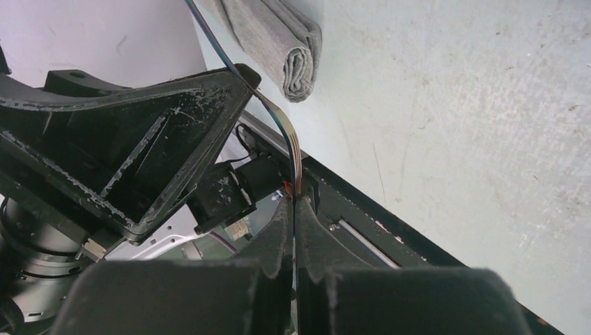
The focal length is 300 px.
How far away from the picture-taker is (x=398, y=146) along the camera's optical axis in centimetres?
26.1

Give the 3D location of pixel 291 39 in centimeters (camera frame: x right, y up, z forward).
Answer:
(-0.6, 11.2, 26.2)

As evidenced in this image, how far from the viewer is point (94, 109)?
0.433 feet

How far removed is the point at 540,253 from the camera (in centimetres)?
19.9

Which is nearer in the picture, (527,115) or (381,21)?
(527,115)

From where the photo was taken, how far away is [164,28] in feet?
1.891

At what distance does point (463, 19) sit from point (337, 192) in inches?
9.72

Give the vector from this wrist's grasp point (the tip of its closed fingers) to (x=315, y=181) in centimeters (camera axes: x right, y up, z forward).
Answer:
(2.6, -0.2, 26.7)

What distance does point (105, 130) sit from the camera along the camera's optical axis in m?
0.135

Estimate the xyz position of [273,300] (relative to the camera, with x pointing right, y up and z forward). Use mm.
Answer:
(-4, -21, 48)

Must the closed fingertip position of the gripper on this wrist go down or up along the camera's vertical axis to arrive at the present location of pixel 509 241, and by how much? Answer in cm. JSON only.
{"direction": "down", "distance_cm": 3.6}

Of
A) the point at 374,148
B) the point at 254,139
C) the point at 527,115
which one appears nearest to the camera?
the point at 527,115

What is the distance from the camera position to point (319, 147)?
0.372m

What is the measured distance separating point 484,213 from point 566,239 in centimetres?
4.8

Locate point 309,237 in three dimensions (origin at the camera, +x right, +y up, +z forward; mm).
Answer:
(4, -22, 94)

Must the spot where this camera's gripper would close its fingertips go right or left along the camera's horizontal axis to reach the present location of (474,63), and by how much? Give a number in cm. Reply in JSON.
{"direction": "right", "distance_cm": 10.7}

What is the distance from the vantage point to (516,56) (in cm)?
15.9

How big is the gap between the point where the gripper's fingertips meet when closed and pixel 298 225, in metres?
0.045

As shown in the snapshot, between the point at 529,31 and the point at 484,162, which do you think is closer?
the point at 529,31

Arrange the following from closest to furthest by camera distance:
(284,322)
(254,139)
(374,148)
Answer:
(284,322) → (374,148) → (254,139)

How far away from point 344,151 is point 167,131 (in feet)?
0.737

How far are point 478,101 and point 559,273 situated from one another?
4.94 inches

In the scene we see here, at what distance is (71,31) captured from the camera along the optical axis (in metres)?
0.496

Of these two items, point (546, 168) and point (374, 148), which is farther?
point (374, 148)

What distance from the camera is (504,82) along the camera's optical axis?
16.9 centimetres

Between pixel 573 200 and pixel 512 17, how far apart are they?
0.107 meters

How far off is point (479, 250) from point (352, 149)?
0.146m
